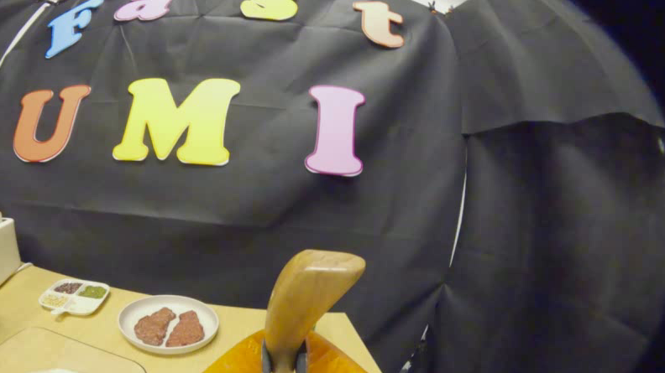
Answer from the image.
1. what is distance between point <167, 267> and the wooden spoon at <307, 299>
0.732 m
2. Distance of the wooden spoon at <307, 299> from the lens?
0.089 m
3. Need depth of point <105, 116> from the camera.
0.567 m
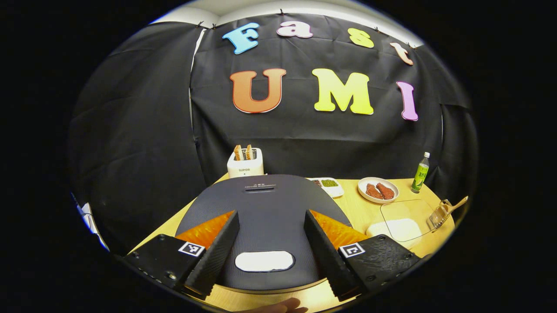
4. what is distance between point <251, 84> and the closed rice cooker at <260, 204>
0.756 m
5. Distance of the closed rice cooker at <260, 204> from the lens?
0.183 m
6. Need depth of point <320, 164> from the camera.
0.767 m
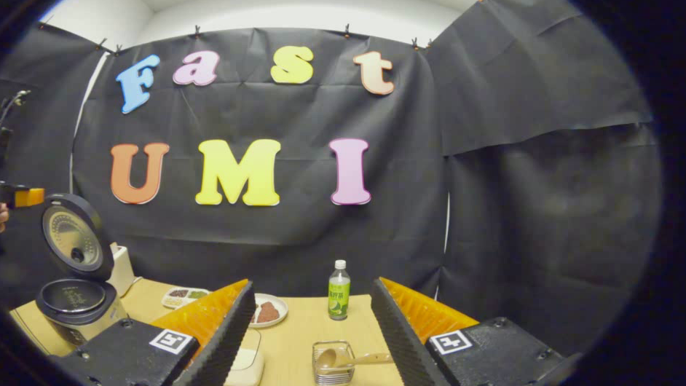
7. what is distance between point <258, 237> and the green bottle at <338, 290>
0.435 m
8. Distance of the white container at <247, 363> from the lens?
0.333 m
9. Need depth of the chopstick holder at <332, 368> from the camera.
0.314 m
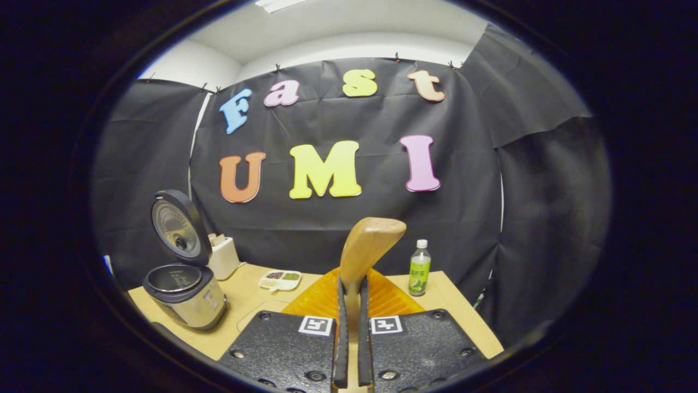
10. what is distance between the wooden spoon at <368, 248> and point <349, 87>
1.033 m
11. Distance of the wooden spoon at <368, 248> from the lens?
0.095 m
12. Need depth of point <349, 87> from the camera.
0.801 m
